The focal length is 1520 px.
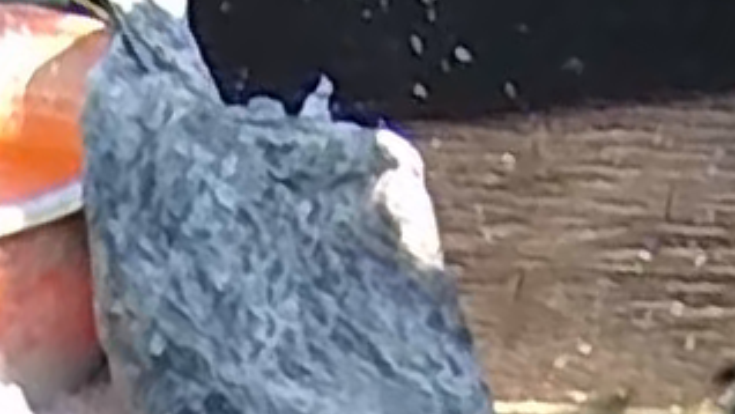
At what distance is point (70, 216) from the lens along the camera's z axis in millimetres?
863

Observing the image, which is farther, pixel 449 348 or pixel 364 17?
pixel 364 17

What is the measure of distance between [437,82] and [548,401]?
371mm

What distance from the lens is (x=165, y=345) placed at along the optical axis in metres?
0.860

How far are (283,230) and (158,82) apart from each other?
137 mm

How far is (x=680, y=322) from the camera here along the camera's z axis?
1401mm

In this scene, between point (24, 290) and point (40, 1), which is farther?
point (40, 1)

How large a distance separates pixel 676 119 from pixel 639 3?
0.108 metres

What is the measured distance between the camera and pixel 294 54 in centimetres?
119.2

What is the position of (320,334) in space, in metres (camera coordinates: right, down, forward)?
(-0.030, 0.082, 0.973)

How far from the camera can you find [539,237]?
4.386 feet

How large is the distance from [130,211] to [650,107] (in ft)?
1.738

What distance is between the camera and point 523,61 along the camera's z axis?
123.5cm

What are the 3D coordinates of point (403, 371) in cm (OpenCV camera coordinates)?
(2.3, 10.7, 98.9)

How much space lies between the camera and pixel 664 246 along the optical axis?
4.406 ft

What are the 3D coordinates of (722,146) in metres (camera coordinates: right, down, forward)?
(0.296, -0.050, 1.285)

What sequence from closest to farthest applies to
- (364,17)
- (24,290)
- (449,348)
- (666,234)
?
(24,290) → (449,348) → (364,17) → (666,234)

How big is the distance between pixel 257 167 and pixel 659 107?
43.1 centimetres

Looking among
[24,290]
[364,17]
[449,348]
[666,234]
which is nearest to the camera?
[24,290]

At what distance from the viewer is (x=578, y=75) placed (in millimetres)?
1247

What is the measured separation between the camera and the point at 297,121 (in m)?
0.959

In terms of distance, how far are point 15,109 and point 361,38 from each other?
28.8 cm
